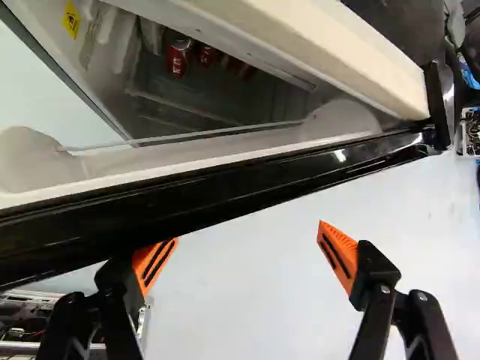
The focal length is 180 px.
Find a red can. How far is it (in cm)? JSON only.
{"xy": [178, 45], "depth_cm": 37.5}
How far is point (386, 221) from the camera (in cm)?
147.7
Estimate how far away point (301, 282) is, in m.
1.141
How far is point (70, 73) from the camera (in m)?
0.227
